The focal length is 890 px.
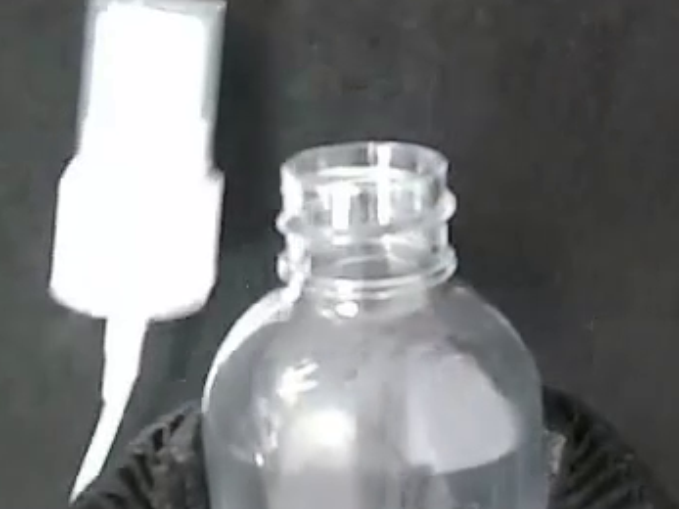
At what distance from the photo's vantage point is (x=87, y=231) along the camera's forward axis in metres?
0.14

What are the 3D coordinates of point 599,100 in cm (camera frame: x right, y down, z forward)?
(4.0, -2.4, 13.8)

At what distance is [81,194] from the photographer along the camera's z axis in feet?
0.46

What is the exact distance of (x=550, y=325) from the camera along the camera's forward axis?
149mm

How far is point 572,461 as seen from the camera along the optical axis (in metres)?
0.11

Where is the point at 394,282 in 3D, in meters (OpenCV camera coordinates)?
(0.007, 0.004, 0.110)

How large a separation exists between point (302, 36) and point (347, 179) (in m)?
0.04

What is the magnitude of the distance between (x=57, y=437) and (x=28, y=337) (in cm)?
2.0

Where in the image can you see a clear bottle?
(370,435)

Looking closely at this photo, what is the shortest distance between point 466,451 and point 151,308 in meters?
0.06

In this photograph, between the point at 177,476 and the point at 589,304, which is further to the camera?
the point at 589,304

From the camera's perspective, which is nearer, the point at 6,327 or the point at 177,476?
the point at 177,476

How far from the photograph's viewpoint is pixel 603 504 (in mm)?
103

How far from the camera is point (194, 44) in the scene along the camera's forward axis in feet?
0.44

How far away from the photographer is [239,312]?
15.0cm

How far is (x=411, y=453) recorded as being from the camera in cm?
10.6

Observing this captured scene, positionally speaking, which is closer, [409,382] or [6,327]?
[409,382]

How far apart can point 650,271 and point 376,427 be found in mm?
64
